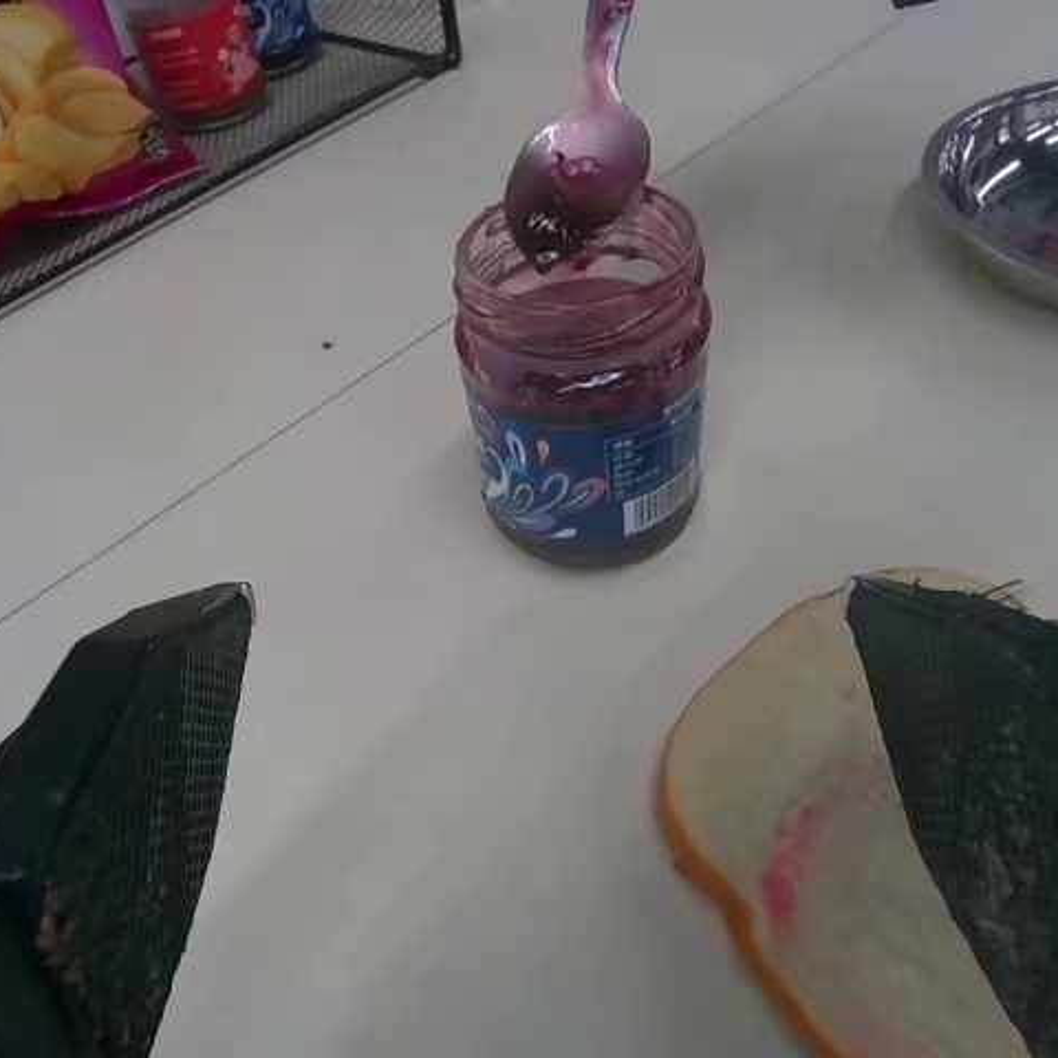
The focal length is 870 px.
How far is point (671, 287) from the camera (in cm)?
16.8
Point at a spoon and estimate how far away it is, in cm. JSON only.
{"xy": [580, 133], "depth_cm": 17.1}
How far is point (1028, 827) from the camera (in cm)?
7.0
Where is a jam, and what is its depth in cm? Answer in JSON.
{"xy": [585, 382], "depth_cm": 17.5}
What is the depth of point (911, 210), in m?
0.305
